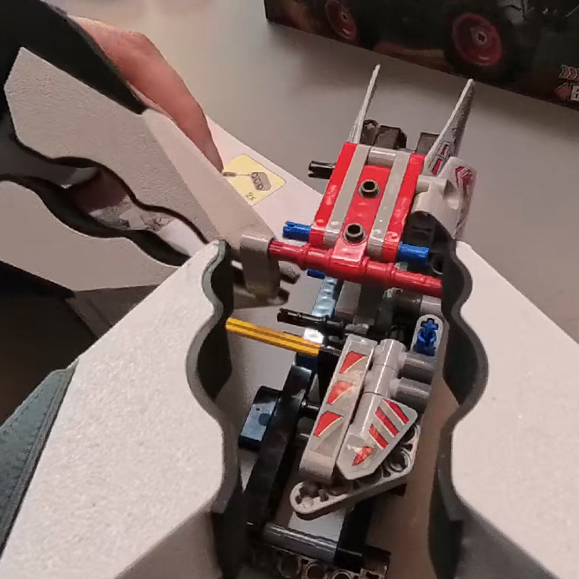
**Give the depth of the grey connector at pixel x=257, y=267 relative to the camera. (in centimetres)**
15.9 cm

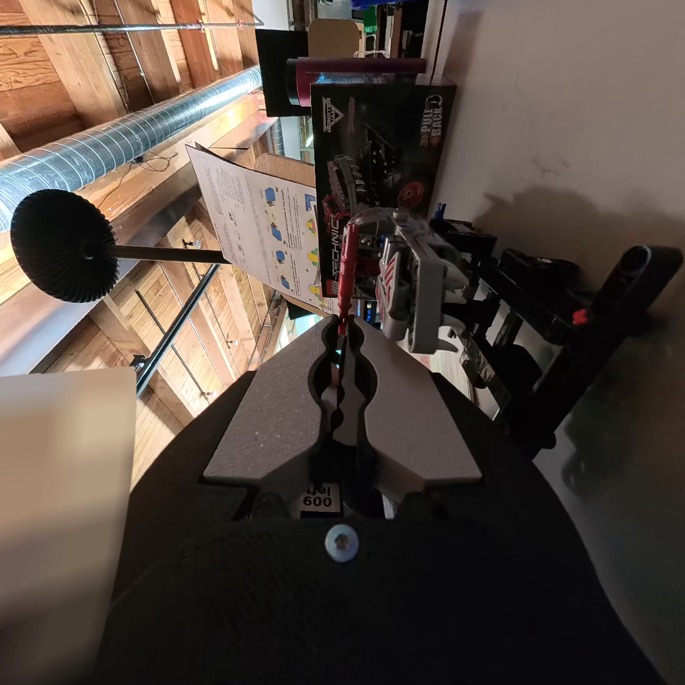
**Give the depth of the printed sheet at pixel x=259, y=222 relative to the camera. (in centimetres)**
61.8 cm

